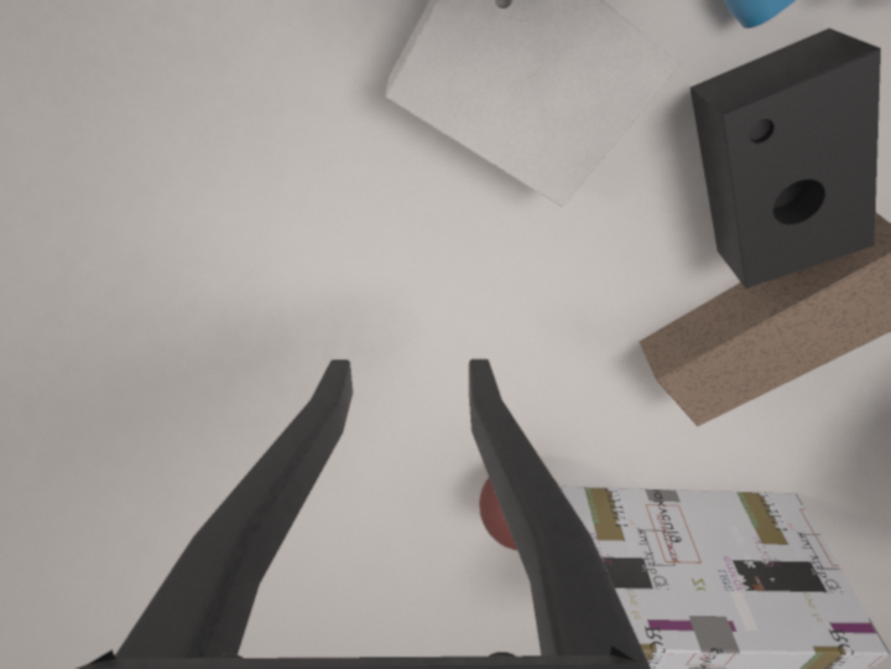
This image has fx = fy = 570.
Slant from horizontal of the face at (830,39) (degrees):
90 deg
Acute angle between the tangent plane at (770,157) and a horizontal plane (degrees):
0 deg
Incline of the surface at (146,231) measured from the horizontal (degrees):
0 deg
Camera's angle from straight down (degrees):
39 deg
